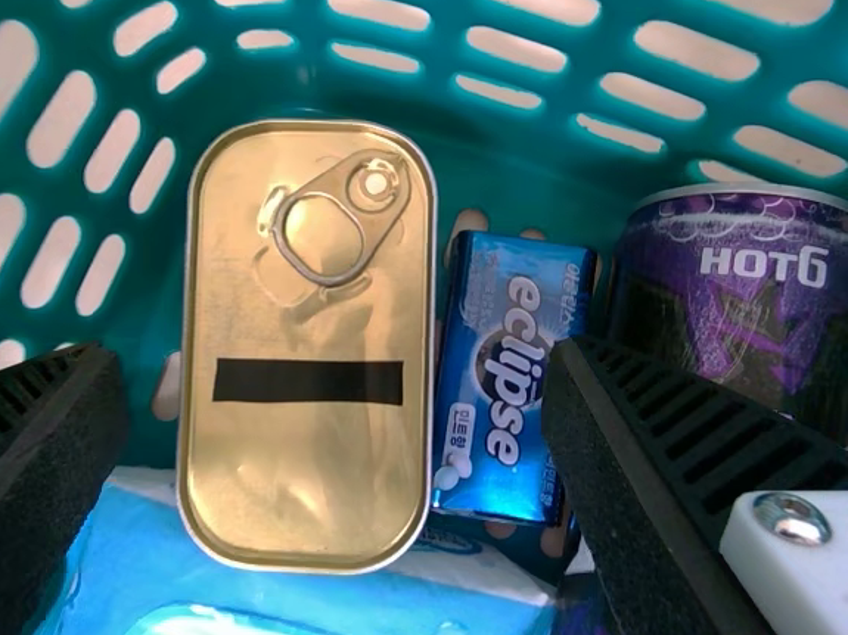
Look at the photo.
Query: With the gripper opened to 100 mm, will the gold tin fit between the fingers?
Result: Yes
Query: Range to the gold tin in mm? Digits only.
Result: 129
Query: What's farther from the viewpoint: the purple can or the small blue pack?
Result: small blue pack
Query: I'm curious how long the gold tin is. [mm] Digits only.
Result: 102
